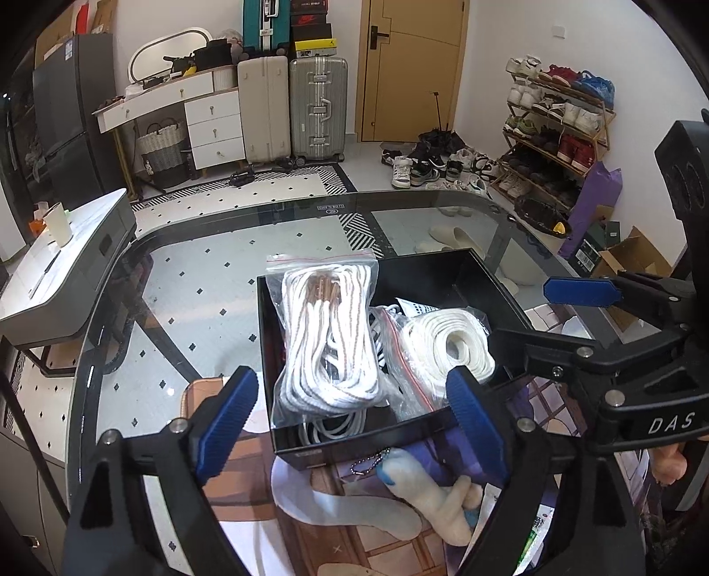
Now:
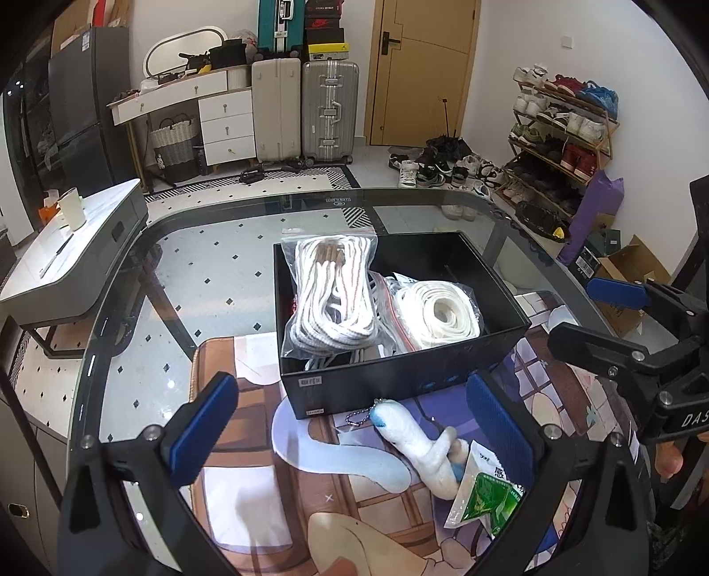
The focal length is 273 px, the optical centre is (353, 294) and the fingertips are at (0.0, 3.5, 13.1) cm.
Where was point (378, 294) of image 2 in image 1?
[380, 328]
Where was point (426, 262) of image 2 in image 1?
[432, 282]
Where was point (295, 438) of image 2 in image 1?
[297, 490]
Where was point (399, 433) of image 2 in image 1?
[409, 490]
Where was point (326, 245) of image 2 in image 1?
[318, 277]
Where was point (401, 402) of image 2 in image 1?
[410, 449]
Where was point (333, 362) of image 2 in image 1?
[332, 423]
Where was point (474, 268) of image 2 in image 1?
[486, 289]
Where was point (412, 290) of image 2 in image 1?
[420, 325]
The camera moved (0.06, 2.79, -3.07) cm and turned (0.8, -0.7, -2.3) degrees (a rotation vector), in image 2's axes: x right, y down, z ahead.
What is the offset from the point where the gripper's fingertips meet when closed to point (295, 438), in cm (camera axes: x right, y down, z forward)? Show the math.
In image 1: (297, 490)
Lens distortion: too large to triangulate
Estimated depth ≈ 17.4 cm
Right of the camera ≈ -4.1 cm
Down from the camera ≈ 10.4 cm
Offset = (right, down, depth) - fingertips = (-4.1, 10.4, 17.4) - (0.0, 3.5, 13.1) = (-4.1, 6.9, 4.3) cm
Would closing now pinch that exact spot? no
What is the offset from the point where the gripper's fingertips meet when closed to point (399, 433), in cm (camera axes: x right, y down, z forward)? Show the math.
In image 1: (409, 490)
Lens distortion: too large to triangulate
Estimated depth ≈ 15.2 cm
Right of the camera ≈ 2.9 cm
Down from the camera ≈ 8.6 cm
Offset = (right, down, depth) - fingertips = (2.9, 8.6, 15.2) - (0.0, 3.5, 13.1) = (2.9, 5.1, 2.1) cm
Would closing now pinch that exact spot? no
